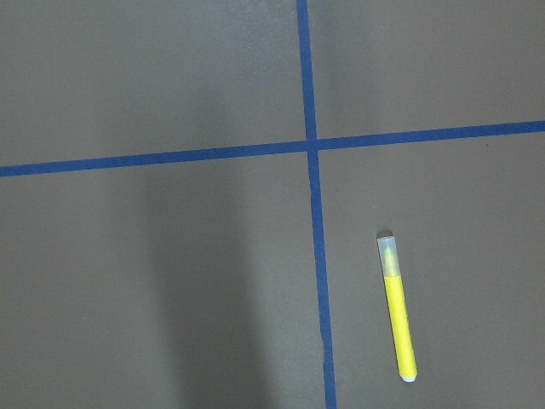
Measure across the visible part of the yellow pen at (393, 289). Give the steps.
Physical size ≈ 13.4 cm
Edges: (385, 237), (409, 382)
Apparent size = √((409 − 385)² + (382 − 237)²) = 147 px
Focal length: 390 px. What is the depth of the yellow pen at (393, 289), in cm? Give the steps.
Depth = focal length × physical size / apparent size = 390 × 13.4 / 147 = 35.6 cm
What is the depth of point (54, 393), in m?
0.386
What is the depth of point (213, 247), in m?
0.376
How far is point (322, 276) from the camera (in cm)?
37.1
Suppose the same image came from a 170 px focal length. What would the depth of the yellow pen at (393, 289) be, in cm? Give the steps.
Depth = focal length × physical size / apparent size = 170 × 13.4 / 147 = 15.5 cm
